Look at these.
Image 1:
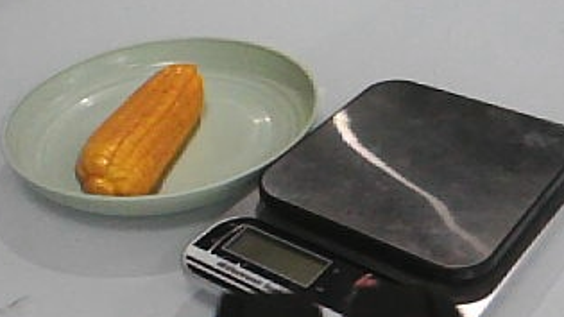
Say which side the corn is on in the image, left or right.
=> Left
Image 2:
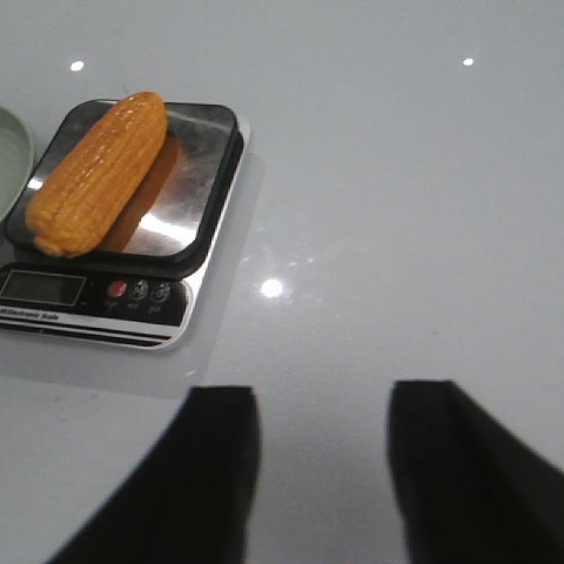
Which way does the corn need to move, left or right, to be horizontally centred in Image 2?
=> Right
